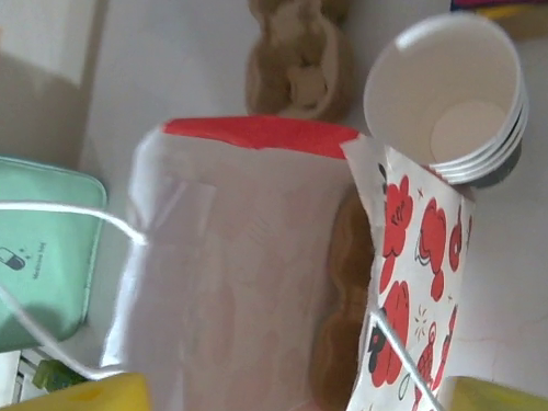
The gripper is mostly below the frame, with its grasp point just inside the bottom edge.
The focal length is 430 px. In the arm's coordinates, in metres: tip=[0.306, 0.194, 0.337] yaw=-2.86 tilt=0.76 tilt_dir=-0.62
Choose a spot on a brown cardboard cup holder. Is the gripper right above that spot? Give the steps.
Brown cardboard cup holder: pixel (300, 60)
Spot straight below the gripper: (396, 354)
Error right in the picture ≈ -0.163 m
Error up in the picture ≈ 0.253 m
Picture right, in the arm's axes = (cos(yaw), sin(yaw)) = (cos(-2.86), sin(-2.86)) = (-0.961, -0.278)
Picture up, in the arm's axes = (-sin(yaw), cos(yaw)) = (0.278, -0.961)
Move = error right * picture right + error up * picture up = -0.163 * (-0.961, -0.278) + 0.253 * (0.278, -0.961) = (0.227, -0.198) m
Goal = tip + move = (0.306, 0.194) + (0.227, -0.198) = (0.533, -0.004) m
Length of the move = sqrt(0.227^2 + (-0.198)^2) = 0.301 m
Lined up (within 0.02 m)? 0.301 >= 0.02, so no
